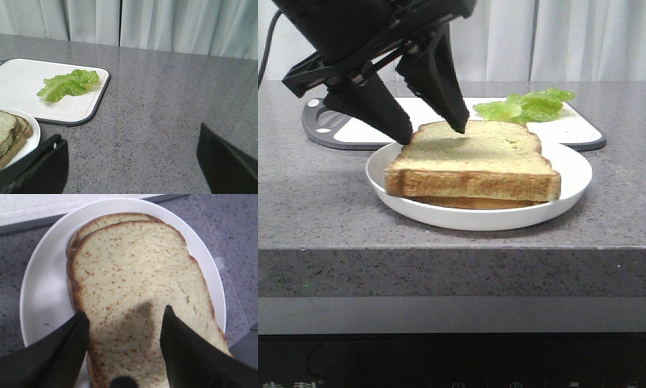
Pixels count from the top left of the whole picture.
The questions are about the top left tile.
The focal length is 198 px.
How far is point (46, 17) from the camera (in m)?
0.73
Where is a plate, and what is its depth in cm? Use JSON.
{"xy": [34, 133], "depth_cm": 35.0}
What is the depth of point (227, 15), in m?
0.67
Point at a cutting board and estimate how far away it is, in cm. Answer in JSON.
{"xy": [24, 72], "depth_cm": 54.2}
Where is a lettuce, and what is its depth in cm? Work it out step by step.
Location: (68, 85)
Edges: (36, 94), (98, 76)
Span in the image = √((98 - 36)² + (94 - 76)²) = 65 px
Physical span ≈ 14.7 cm
Distance = focal length · physical span / span in the image = 198 · 14.7 / 65 = 44.8 cm
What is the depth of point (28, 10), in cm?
73.2
